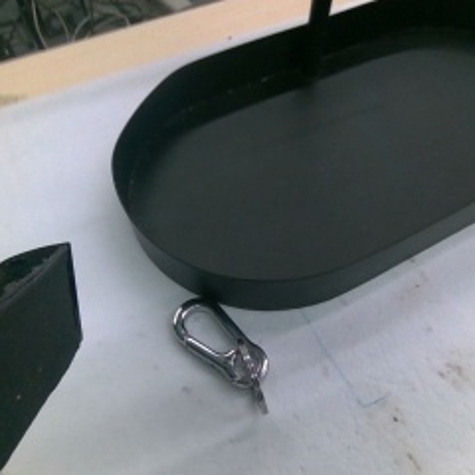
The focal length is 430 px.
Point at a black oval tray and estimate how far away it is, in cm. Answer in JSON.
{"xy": [321, 147], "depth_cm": 25.1}
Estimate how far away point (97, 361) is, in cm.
18.6
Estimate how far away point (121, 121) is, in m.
0.270
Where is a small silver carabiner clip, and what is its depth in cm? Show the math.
Location: (240, 363)
Edge pixels: (181, 305), (259, 383)
Apparent size = √((259 - 181)² + (383 - 305)²) = 110 px
Physical size ≈ 4.9 cm
Depth = focal length × physical size / apparent size = 430 × 4.9 / 110 = 19.2 cm
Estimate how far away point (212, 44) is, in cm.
31.2
